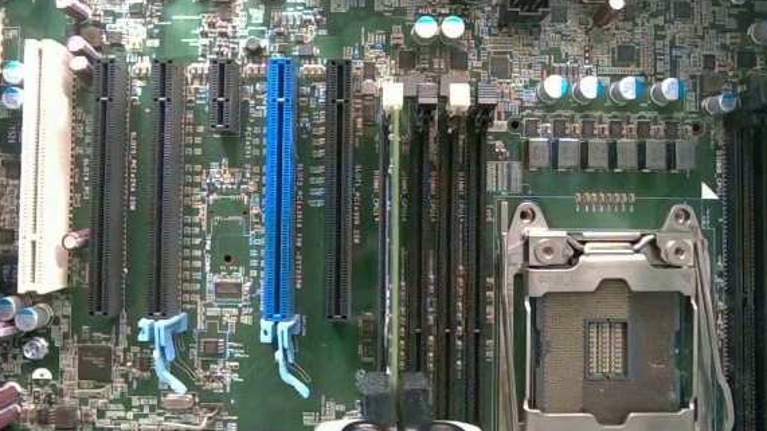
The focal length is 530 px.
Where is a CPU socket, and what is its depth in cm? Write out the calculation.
Location: (607, 333)
Opposite edges: (500, 342), (718, 348)
Size in pixels = √((718 − 500)² + (348 − 342)²) = 218 px
Physical size ≈ 7.7 cm
Distance from the camera = focal length × physical size ÷ size in pixels = 530 × 7.7 ÷ 218 = 18.7 cm
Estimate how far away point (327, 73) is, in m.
0.185
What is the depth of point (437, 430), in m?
0.103
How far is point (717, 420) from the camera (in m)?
0.186
